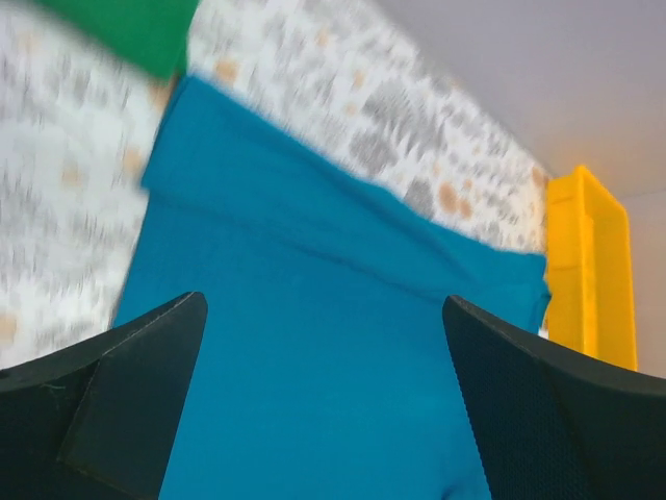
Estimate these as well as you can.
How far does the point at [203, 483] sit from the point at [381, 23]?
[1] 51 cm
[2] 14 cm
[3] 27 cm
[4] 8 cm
[1] 51 cm

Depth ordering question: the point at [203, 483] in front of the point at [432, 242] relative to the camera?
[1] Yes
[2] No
[1] Yes

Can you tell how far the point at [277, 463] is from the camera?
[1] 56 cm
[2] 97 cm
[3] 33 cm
[3] 33 cm

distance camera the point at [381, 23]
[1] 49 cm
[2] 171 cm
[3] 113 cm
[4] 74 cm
[1] 49 cm

